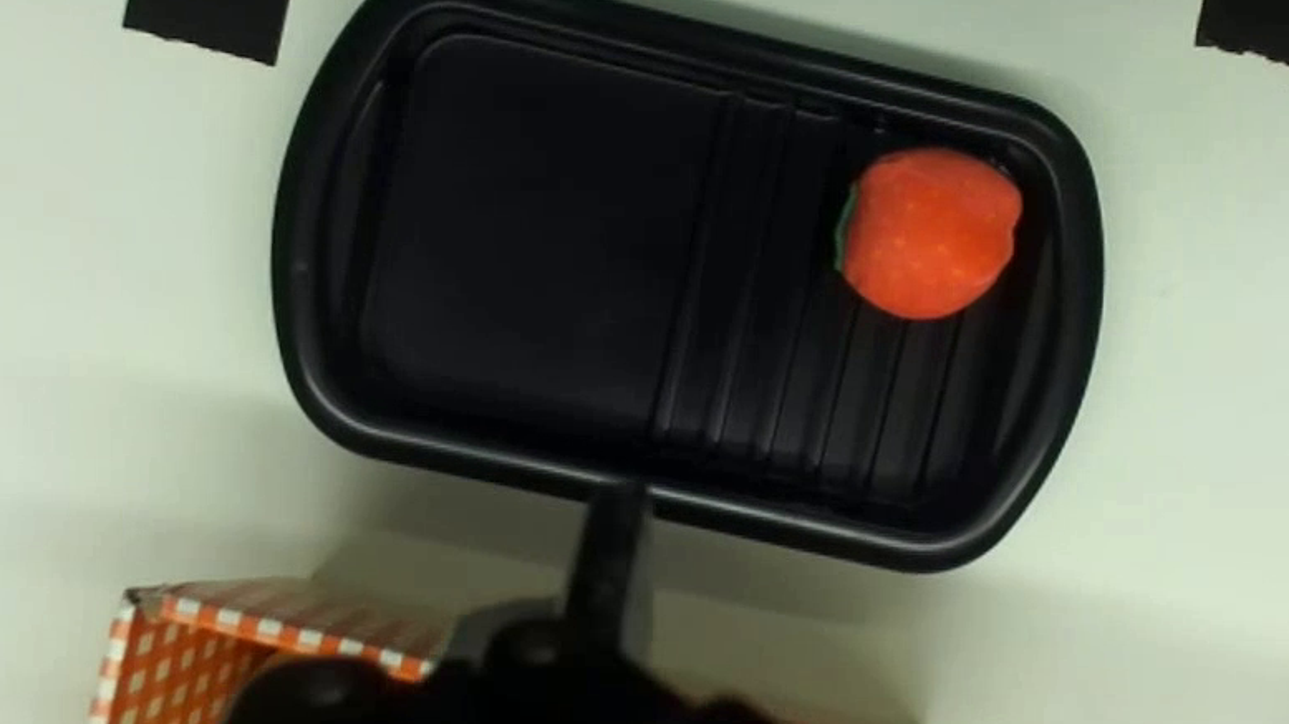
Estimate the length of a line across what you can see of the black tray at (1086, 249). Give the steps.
Real size ≈ 25.9 cm
Opposite edges: (281, 177), (1089, 373)
Apparent size = √((1089 − 281)² + (373 − 177)²) = 831 px
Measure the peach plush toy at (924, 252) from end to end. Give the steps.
Real size ≈ 5.3 cm
Opposite edges: (905, 319), (954, 149)
Apparent size = √((954 − 905)² + (319 − 149)²) = 177 px
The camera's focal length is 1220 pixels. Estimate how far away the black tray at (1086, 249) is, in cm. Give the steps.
Depth = focal length × real size / apparent size = 1220 × 25.9 / 831 = 38.0 cm
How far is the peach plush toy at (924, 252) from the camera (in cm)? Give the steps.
Depth = focal length × real size / apparent size = 1220 × 5.3 / 177 = 36.5 cm
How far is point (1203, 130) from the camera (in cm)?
40.6
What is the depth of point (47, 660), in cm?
41.7
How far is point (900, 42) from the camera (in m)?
0.401
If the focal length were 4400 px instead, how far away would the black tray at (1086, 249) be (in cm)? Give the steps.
Depth = focal length × real size / apparent size = 4400 × 25.9 / 831 = 137.1 cm
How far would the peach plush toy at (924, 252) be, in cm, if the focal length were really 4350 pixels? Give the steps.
Depth = focal length × real size / apparent size = 4350 × 5.3 / 177 = 130.3 cm
